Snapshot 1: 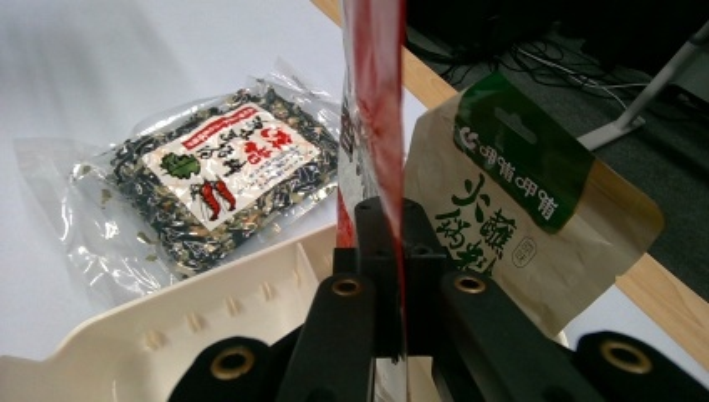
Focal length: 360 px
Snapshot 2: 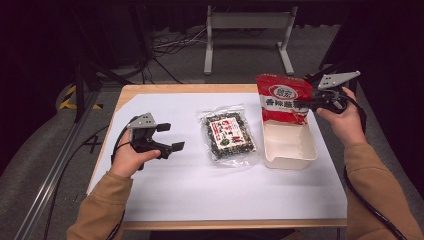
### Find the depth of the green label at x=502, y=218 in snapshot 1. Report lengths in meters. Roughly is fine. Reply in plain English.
The distance between the lens and the green label at x=502, y=218 in snapshot 1 is 0.18 m.

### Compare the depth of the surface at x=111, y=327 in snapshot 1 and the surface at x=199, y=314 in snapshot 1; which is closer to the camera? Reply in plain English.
The surface at x=111, y=327 in snapshot 1 and the surface at x=199, y=314 in snapshot 1 differ in depth, and the closer of them is the surface at x=111, y=327 in snapshot 1.

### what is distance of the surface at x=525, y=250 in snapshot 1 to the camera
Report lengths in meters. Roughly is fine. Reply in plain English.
Along the camera's viewing axis, the surface at x=525, y=250 in snapshot 1 is 0.17 m out.

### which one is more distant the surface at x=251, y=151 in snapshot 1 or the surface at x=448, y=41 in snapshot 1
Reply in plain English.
Comparing the surface at x=448, y=41 in snapshot 1 and the surface at x=251, y=151 in snapshot 1, the more distant object is the surface at x=448, y=41 in snapshot 1.

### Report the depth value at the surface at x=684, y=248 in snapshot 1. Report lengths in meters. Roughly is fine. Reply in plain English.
The distance from the camera to the surface at x=684, y=248 in snapshot 1 is 1.16 m.

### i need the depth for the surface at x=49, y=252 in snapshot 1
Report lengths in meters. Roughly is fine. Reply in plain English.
Seen from the camera, the surface at x=49, y=252 in snapshot 1 lies at a depth of 0.27 m.

